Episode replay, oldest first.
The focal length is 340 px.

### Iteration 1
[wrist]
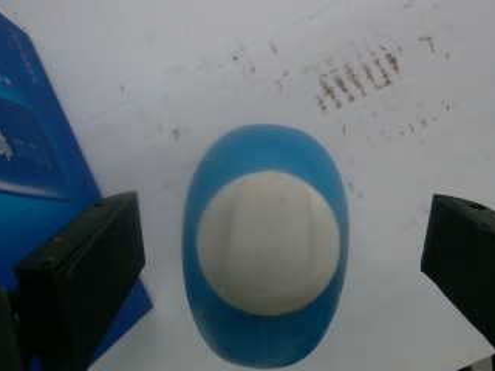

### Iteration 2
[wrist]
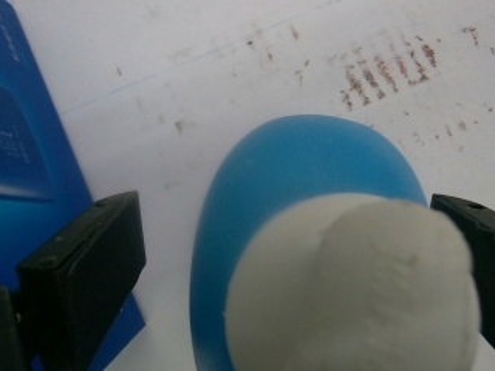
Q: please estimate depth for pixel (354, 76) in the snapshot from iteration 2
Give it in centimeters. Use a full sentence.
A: Pixel (354, 76) in the snapshot from iteration 2 has a depth from the camera of 23.2 cm.
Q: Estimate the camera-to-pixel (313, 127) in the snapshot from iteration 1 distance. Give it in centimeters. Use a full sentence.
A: Pixel (313, 127) in the snapshot from iteration 1 has a depth from the camera of 26.5 cm.
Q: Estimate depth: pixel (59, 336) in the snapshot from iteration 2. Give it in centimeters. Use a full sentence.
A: Pixel (59, 336) in the snapshot from iteration 2 appears at a camera distance of 6.4 cm.
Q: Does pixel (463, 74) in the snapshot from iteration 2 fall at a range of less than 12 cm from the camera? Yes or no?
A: No
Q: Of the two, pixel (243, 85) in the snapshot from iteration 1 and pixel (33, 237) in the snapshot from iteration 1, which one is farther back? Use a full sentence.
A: Between pixel (243, 85) in the snapshot from iteration 1 and pixel (33, 237) in the snapshot from iteration 1, the one lying at greater depth is pixel (243, 85) in the snapshot from iteration 1.
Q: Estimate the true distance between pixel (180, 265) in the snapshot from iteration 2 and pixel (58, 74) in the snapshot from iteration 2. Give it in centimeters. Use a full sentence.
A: The estimated distance from pixel (58, 74) in the snapshot from iteration 2 to pixel (180, 265) in the snapshot from iteration 2 is 16.0 cm.
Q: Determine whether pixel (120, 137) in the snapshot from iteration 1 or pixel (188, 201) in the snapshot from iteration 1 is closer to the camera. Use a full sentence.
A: Between pixel (120, 137) in the snapshot from iteration 1 and pixel (188, 201) in the snapshot from iteration 1, the one more in the foreground is pixel (188, 201) in the snapshot from iteration 1.
